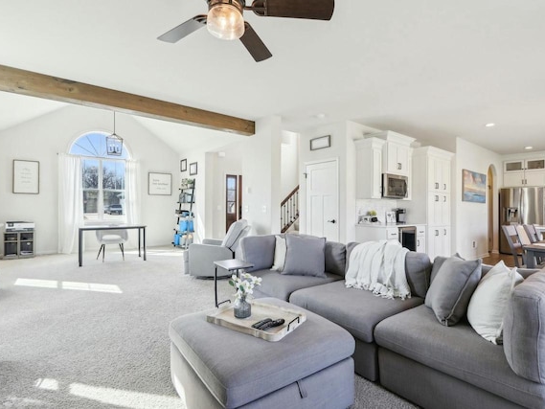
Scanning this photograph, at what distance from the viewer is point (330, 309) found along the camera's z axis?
7.31 ft

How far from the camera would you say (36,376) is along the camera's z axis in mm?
2085

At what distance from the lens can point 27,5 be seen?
2.30 m

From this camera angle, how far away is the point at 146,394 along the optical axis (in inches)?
74.6

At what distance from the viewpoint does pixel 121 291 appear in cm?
408

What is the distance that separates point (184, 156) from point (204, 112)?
418 cm

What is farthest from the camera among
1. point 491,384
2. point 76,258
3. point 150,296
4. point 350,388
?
point 76,258

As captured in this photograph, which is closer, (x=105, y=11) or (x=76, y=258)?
(x=105, y=11)

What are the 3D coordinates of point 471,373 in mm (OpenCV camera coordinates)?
(1014, 857, 1482)

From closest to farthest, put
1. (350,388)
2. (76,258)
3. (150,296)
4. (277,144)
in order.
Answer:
1. (350,388)
2. (150,296)
3. (277,144)
4. (76,258)

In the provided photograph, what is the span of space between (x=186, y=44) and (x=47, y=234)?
6.57 meters

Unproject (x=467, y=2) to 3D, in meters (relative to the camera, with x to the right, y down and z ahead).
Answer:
(1.43, -1.47, 2.13)

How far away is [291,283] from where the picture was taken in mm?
2832

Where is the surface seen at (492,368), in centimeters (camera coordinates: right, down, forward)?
(108, 80, 143)

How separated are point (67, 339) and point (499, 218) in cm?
959

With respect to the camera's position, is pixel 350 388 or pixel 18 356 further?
pixel 18 356

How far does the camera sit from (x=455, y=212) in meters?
6.35

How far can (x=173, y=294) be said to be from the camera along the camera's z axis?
3951mm

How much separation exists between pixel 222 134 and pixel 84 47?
397 centimetres

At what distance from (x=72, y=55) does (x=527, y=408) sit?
4405 mm

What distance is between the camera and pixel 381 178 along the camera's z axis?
527 cm

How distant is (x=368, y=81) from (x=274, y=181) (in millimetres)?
2149

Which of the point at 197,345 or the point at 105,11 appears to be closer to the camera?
the point at 197,345
